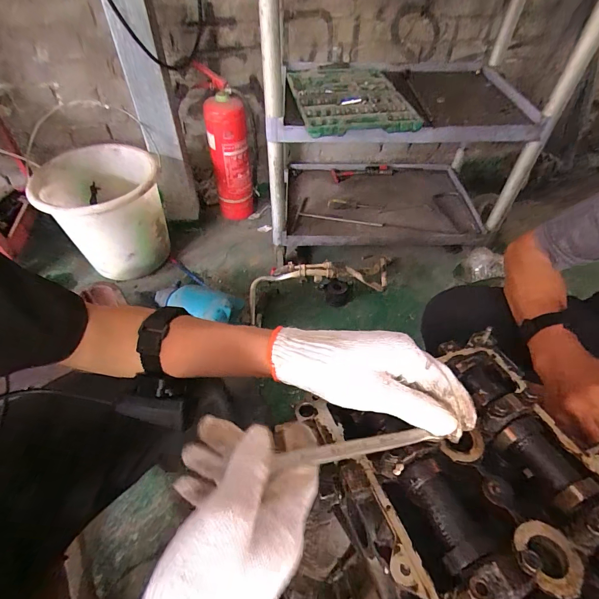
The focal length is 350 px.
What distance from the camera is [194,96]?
106.7 cm

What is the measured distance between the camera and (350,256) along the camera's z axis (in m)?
1.172

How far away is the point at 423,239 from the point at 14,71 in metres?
1.280

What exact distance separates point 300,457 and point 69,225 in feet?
3.137

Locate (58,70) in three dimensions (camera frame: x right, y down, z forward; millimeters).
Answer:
(-689, -656, 1008)

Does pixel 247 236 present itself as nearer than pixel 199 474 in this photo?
No

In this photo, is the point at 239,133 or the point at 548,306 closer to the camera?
the point at 548,306

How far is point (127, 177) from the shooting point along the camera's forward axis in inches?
41.26

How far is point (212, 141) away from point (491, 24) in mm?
982

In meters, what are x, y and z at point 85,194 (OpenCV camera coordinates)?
(-0.646, -0.318, 1.067)

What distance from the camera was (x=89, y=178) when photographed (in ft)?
3.419

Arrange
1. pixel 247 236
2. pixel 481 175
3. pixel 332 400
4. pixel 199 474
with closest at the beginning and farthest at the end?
pixel 199 474
pixel 332 400
pixel 247 236
pixel 481 175

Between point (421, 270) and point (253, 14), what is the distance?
34.48 inches

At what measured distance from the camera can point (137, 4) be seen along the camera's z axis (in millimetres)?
756

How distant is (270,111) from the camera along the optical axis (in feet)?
2.567

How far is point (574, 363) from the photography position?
0.407 metres

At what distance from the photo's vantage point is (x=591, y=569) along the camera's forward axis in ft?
0.794

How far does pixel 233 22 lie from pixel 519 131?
2.581ft

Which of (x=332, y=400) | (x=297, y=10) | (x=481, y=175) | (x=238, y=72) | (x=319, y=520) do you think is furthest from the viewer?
(x=481, y=175)

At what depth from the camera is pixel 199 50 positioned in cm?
100.3

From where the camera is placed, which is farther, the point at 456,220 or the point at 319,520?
the point at 456,220

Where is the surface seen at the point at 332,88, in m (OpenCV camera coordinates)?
(0.084, -0.543, 0.907)

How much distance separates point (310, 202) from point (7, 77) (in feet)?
3.075
